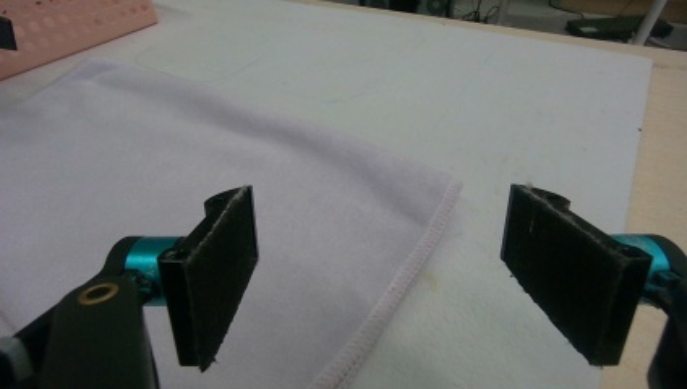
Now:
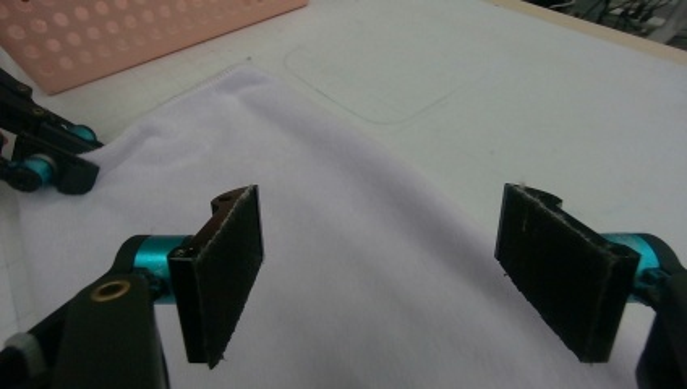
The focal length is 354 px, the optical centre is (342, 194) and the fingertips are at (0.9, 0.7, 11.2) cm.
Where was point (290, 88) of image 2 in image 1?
[139, 71]
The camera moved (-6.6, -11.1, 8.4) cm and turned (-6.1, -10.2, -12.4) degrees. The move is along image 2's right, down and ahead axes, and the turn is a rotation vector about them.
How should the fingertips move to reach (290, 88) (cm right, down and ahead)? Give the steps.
Match in image 1: (139, 71)
Lens distortion: small
Corrected for the turn = (139, 71) rotated by (6.1, 10.2, 12.4) degrees = (241, 5)
Shift in y = 5 - 88 = -83 px
Pixels from centre = 5 - 194 = -189 px
Depth = (focal length × move down - pixels from centre × move ahead) / shift = (354 × (-11.1) - (-189) × 8.4) / (-83) = (-3929.4 - (-1587.6)) / (-83) = -2341.8 / (-83) = 28.2 cm
Right of the camera = (x - centre x) × depth / focal length = (290 - 342) × 28.2 / 354 = -4.1 cm
Down from the camera = (y - centre y) × depth / focal length = (88 - 194) × 28.2 / 354 = -8.4 cm
Offset = (right, down, depth) - fingertips = (-4.1, -8.4, 28.2) - (0.9, 0.7, 11.2) = (-5.0, -9.1, 17.0) cm
Is that point where the fingertips would close? no
